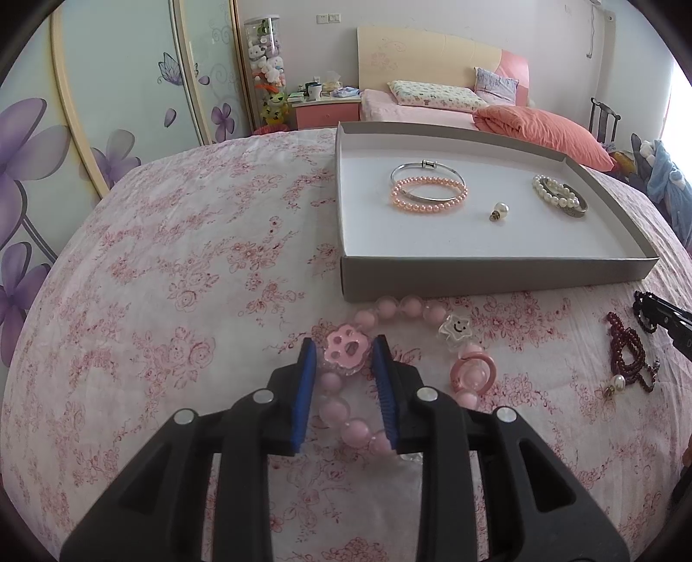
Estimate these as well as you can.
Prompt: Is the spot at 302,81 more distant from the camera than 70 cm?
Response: yes

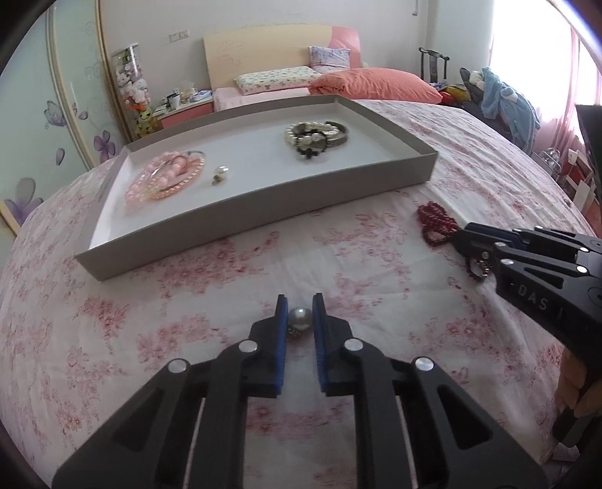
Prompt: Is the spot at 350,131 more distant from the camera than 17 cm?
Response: yes

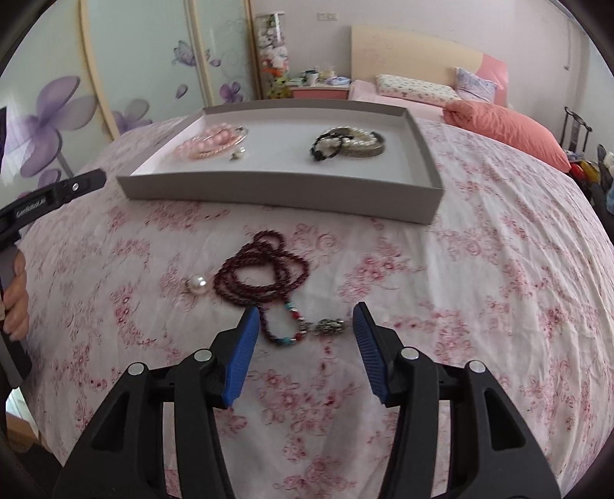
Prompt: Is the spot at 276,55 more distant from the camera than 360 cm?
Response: no

